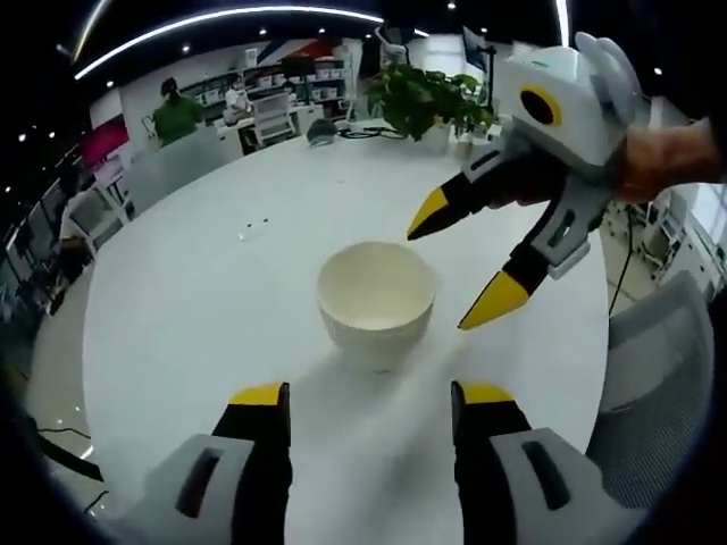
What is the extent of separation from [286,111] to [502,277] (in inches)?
113.53

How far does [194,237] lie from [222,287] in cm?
21.2

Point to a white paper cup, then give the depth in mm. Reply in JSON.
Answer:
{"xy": [376, 298], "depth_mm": 141}

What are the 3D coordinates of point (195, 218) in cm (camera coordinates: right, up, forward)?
(-43.5, 13.8, 47.2)

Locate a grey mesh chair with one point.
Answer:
(665, 374)

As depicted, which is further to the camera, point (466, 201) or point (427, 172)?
point (427, 172)

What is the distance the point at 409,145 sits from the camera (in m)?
0.77

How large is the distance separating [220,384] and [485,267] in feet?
1.23

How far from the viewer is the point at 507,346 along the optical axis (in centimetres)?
23.2

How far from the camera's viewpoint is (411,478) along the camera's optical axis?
147 mm

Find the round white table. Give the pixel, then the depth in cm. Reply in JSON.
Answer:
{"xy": [192, 307], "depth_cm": 28.2}

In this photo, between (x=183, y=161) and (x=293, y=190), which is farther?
(x=183, y=161)

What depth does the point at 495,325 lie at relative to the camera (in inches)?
9.97

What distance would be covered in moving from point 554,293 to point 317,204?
45.3 cm

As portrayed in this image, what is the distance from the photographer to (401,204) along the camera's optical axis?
44.7 centimetres

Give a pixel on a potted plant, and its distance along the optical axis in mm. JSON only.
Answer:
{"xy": [432, 102], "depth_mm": 540}

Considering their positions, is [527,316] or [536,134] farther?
[527,316]

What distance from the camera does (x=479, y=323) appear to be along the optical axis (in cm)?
15.2

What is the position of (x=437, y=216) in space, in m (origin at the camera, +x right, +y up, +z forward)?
(0.056, 0.048, 0.192)

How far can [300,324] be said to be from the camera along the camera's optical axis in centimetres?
26.5

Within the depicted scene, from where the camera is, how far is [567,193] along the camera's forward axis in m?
0.11
